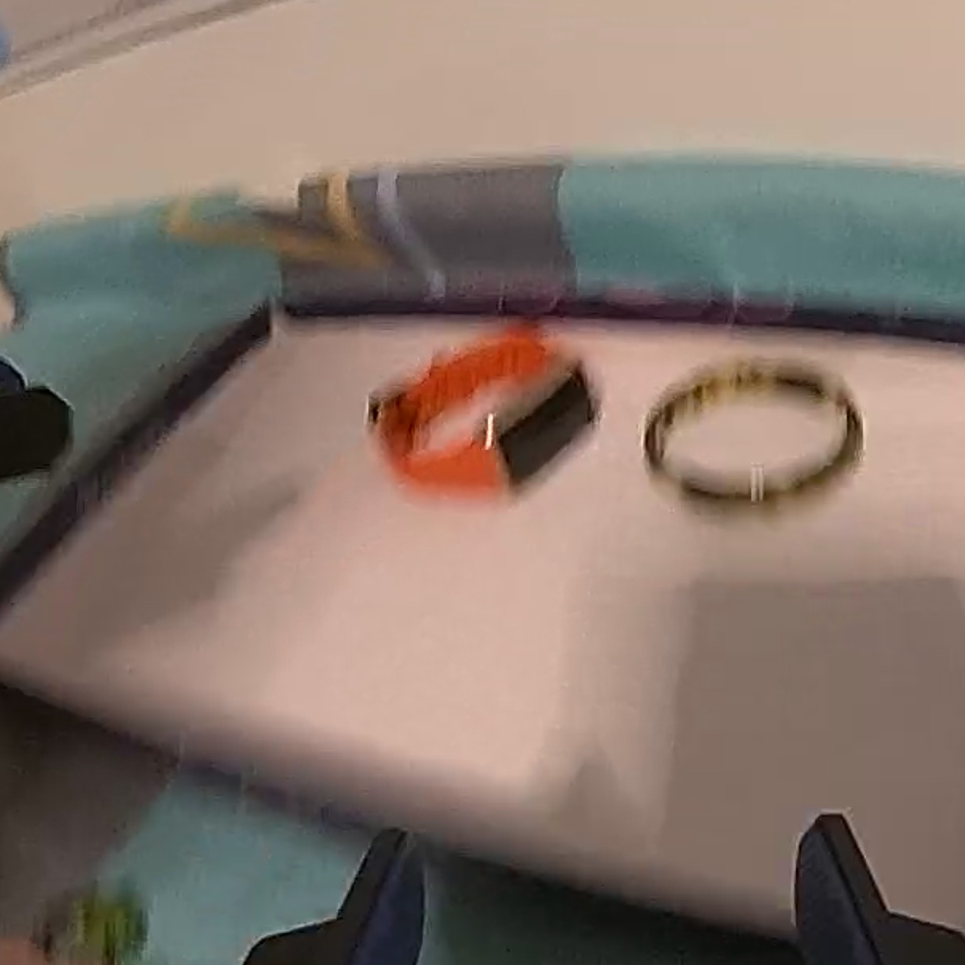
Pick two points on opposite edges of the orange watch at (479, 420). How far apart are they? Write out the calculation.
True size ≈ 6.1 cm
Edge pixels: (399, 473), (575, 359)
Apparent size = √((575 − 399)² + (473 − 359)²) = 210 px
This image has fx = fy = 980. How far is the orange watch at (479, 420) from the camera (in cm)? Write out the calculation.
Depth = focal length × true size / apparent size = 980 × 6.1 / 210 = 28.5 cm
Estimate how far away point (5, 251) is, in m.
0.53
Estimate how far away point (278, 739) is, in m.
0.23
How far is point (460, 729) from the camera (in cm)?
22.2
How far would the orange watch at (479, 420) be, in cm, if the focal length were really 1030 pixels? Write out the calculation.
Depth = focal length × true size / apparent size = 1030 × 6.1 / 210 = 29.9 cm
